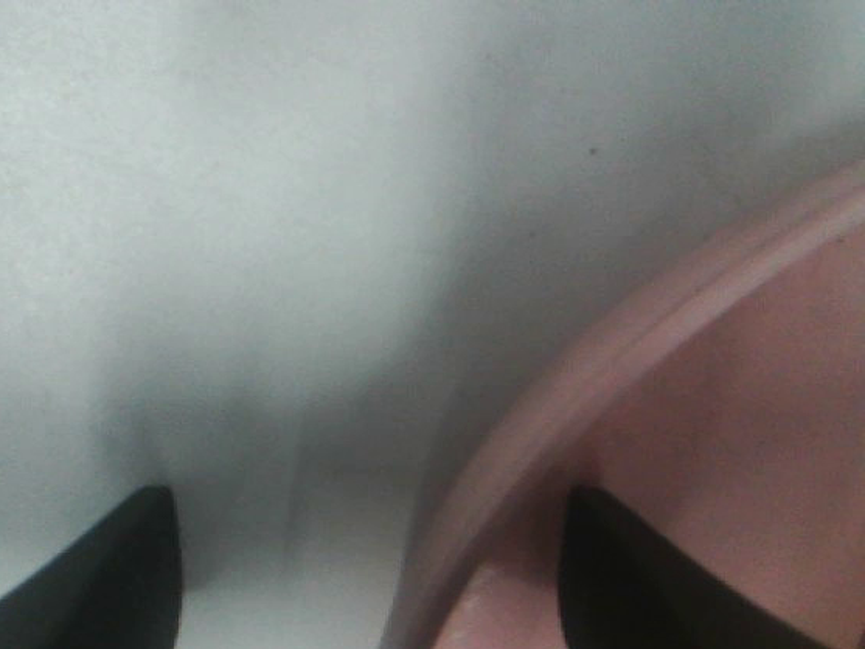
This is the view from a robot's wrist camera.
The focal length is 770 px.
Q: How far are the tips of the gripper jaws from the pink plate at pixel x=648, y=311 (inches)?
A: 2.2
